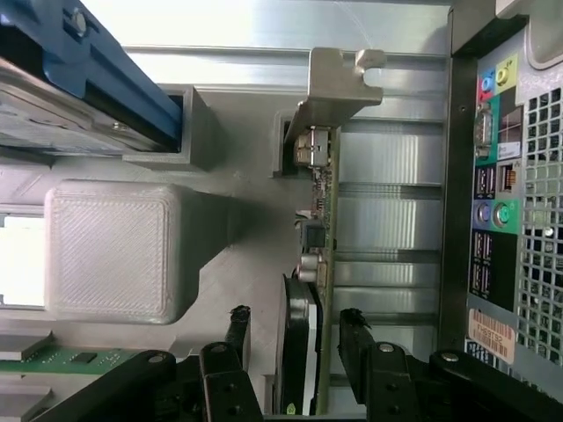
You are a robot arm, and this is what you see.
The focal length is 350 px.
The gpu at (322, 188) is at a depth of 14.3 centimeters.
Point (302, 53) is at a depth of 21.0 centimeters.
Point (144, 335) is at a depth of 20.7 centimeters.
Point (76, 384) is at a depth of 20.6 centimeters.
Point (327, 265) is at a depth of 13.1 centimeters.
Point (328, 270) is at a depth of 13.1 centimeters.
